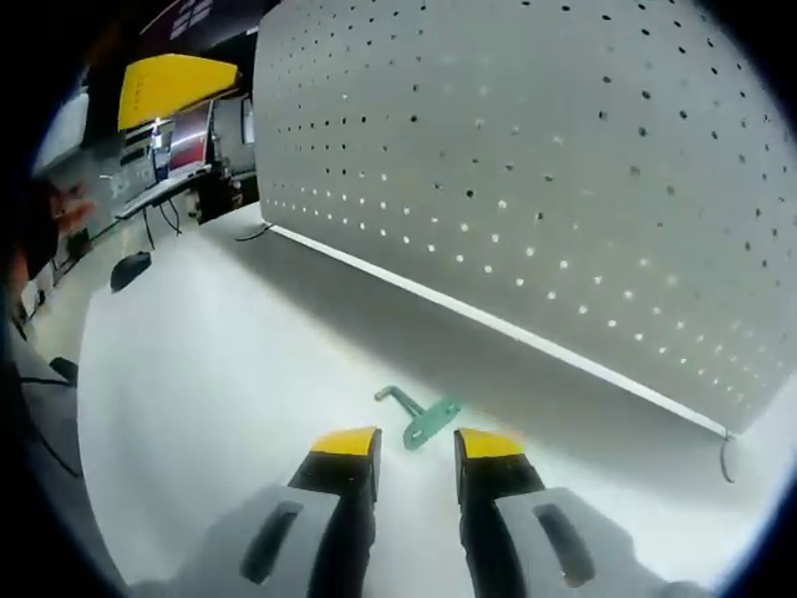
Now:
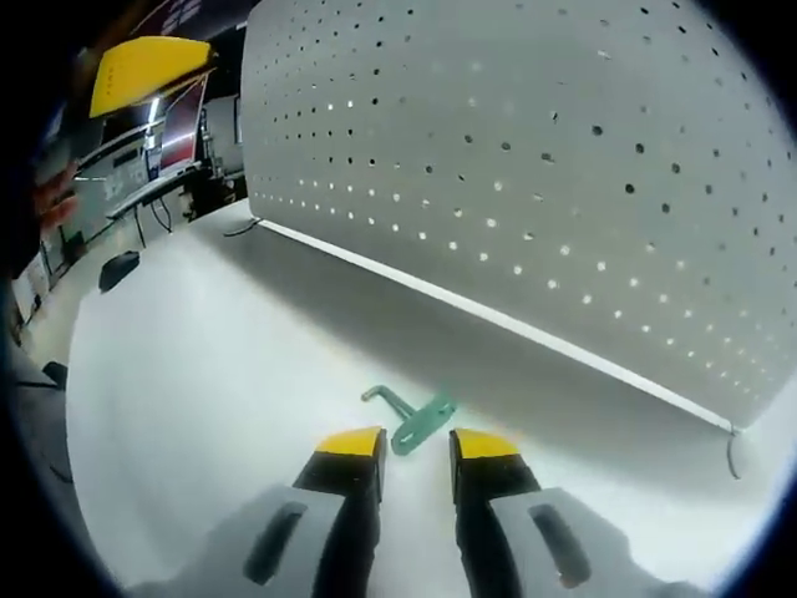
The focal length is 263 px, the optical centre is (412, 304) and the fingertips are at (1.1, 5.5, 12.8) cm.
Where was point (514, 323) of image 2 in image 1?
[517, 330]
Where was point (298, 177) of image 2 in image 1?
[311, 187]
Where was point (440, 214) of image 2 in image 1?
[447, 228]
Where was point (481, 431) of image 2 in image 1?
[485, 431]
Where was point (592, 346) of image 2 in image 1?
[590, 354]
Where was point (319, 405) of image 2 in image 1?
[327, 405]
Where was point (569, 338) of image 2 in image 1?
[569, 345]
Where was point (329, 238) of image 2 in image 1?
[341, 246]
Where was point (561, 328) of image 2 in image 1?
[560, 336]
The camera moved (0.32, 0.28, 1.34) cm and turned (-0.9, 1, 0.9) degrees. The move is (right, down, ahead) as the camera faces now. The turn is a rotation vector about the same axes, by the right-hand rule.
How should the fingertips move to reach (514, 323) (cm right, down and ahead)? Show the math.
In image 1: (517, 330)
Lens distortion: small
Corrected for the turn = (517, 330) rotated by (0.9, -1, -0.9) degrees = (512, 324)
Parallax in x = 512 − 514 = -2 px, too small to triangulate
Depth ≈ 19.2 cm
Right of the camera ≈ 7.8 cm
Down from the camera ≈ 1.4 cm
Offset = (right, down, depth) − fingertips = (7.8, 1.4, 19.2) − (1.1, 5.5, 12.8) = (6.7, -4.1, 6.4) cm
Is that point where the fingertips would close? no
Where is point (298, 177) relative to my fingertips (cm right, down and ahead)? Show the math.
In image 1: (311, 187)
Lens distortion: too large to triangulate
Depth ≈ 24.2 cm
Right of the camera ≈ -12.5 cm
Down from the camera ≈ -13.8 cm
Offset = (right, down, depth) − fingertips = (-12.5, -13.8, 24.2) − (1.1, 5.5, 12.8) = (-13.6, -19.3, 11.4) cm
Is that point where the fingertips would close? no
